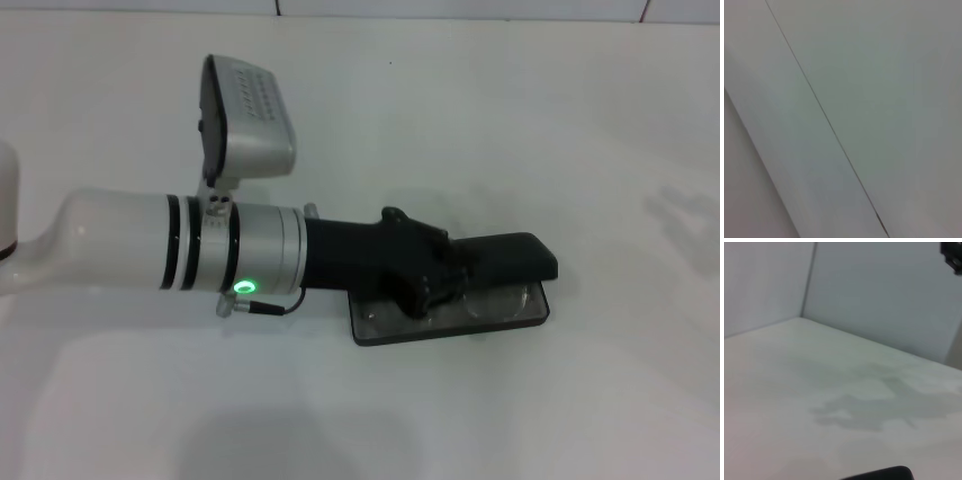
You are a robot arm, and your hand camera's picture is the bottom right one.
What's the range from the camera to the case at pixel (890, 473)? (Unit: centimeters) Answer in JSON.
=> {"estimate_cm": 30.5}
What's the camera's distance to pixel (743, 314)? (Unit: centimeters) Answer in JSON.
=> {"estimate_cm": 57.2}
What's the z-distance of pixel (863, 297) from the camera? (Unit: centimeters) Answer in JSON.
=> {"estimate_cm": 75.7}
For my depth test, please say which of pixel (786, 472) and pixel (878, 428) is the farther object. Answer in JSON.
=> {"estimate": "pixel (878, 428)"}
